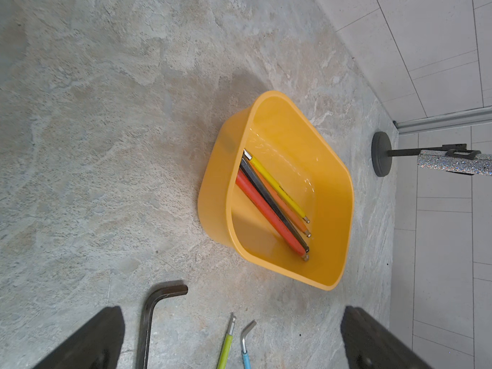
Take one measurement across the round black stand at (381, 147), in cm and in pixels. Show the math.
Real size: about 10.9 cm
Edges: (381, 131), (381, 176)
Size in the image = 176 - 131 = 45 px
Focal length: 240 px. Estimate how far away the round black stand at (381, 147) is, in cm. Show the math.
Depth = focal length * real size / size in the image = 240 * 10.9 / 45 = 58.1 cm
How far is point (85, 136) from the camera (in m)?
0.182
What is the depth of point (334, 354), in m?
0.443
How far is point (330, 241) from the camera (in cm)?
35.6
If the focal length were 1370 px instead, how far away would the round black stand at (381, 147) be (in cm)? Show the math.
Depth = focal length * real size / size in the image = 1370 * 10.9 / 45 = 331.8 cm
